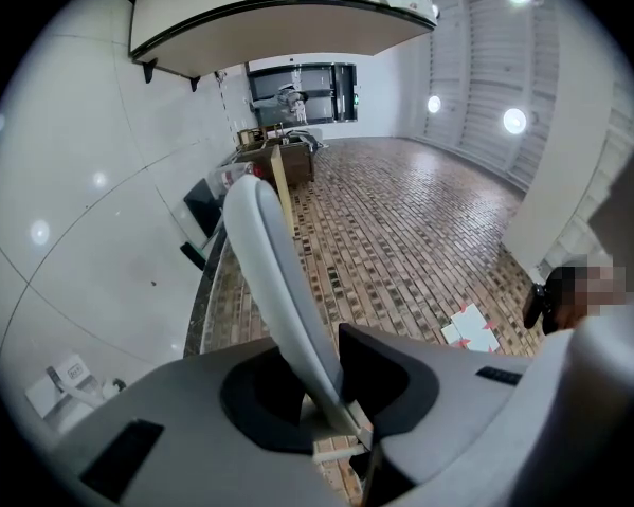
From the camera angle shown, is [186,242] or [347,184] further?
[347,184]

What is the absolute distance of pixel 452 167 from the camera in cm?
231.6

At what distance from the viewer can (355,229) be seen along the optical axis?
4.065 ft

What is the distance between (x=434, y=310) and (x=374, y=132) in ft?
20.448

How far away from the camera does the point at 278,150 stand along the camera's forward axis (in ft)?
3.686

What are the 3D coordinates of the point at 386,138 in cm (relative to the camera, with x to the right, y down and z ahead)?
(245.2, -411.3, 461.8)

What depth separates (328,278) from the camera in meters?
0.942

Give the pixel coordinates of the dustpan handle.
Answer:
[267,252]

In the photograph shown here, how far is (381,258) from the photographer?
1.003m

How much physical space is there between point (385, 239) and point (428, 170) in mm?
2109

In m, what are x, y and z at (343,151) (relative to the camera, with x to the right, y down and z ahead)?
(0.569, -2.248, 3.130)

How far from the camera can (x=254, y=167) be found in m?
1.402

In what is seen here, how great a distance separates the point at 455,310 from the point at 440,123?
21.006 feet

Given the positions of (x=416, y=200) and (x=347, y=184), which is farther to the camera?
(x=347, y=184)

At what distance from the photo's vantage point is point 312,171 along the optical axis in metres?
1.681

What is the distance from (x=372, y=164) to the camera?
2381mm

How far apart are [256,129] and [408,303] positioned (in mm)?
3518

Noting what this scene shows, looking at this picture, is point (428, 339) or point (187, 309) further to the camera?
point (187, 309)
